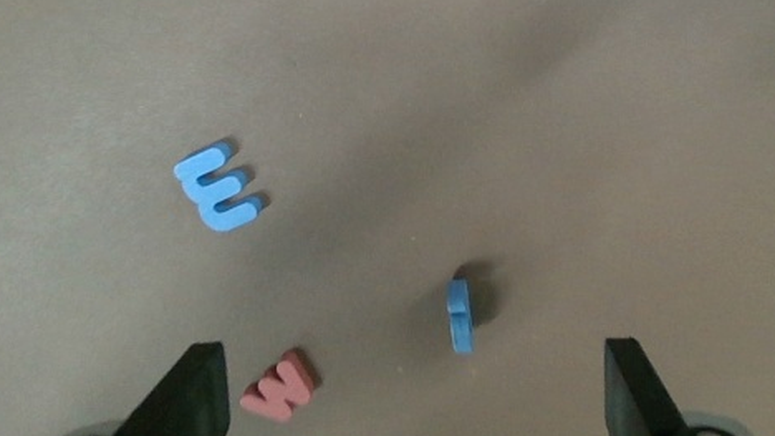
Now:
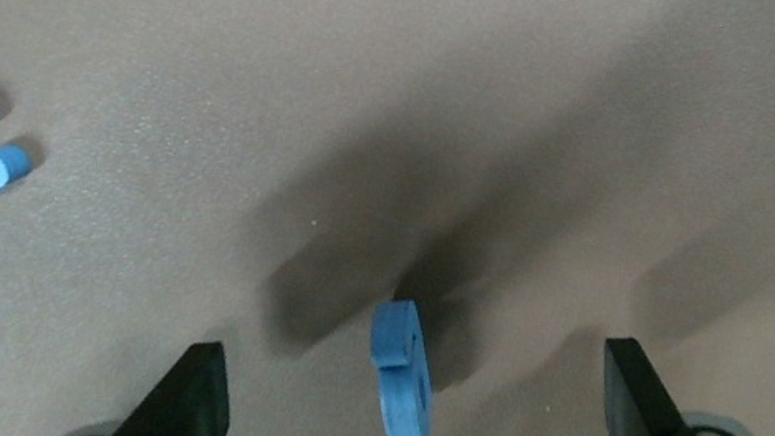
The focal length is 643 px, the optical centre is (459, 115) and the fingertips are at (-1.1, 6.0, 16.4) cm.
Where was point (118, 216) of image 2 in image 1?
[311, 236]
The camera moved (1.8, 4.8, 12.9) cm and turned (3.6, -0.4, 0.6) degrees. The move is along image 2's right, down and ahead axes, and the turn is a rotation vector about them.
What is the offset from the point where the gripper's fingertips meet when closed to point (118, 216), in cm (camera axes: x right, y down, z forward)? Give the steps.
In image 1: (311, 236)
Lens distortion: small
With the camera's turn undone = (311, 236) rotated by (-3.6, 0.4, -0.6) degrees = (315, 280)
Shift in x = 315 - 118 = 197 px
Pixels from centre = 315 - 459 = -144 px
Depth = (focal length * move right - pixels from centre * move ahead) / shift = (643 * 1.8 - (-144) * 12.9) / 197 = (1157.4 - (-1857.6)) / 197 = 3015 / 197 = 15.3 cm
Right of the camera = (x - centre x) * depth / focal length = (118 - 459) * 15.3 / 643 = -8.1 cm
Down from the camera = (y - centre y) * depth / focal length = (216 - 115) * 15.3 / 643 = 2.4 cm
Offset = (right, down, depth) - fingertips = (-8.1, 2.4, 15.3) - (-1.1, 6.0, 16.4) = (-7.0, -3.6, -1.1) cm
Between the fingers? no
